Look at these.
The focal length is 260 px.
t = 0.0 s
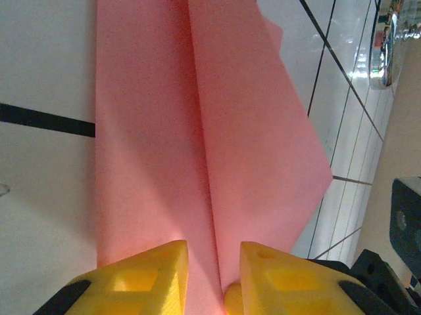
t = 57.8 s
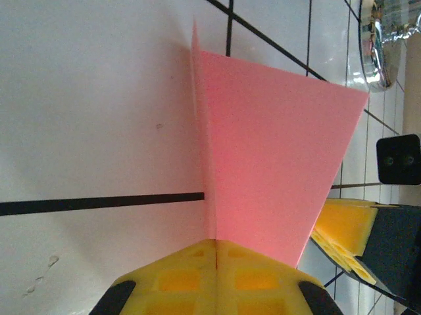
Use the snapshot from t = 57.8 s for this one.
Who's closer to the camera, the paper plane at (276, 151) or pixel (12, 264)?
Going with pixel (12, 264).

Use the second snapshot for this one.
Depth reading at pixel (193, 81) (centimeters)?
Maybe 12.5 centimetres.

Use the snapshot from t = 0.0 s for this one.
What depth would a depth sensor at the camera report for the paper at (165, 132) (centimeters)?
It's roughly 9.1 centimetres from the lens.

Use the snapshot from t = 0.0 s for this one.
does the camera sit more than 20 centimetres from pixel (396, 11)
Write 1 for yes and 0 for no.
1

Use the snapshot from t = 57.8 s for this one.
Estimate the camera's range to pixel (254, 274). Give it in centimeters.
Maybe 7.1 centimetres.

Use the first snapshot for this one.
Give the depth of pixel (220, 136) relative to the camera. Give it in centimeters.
Pixel (220, 136) sits about 11.1 centimetres away.

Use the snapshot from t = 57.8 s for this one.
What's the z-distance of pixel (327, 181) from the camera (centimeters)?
Looks like 13.3 centimetres.

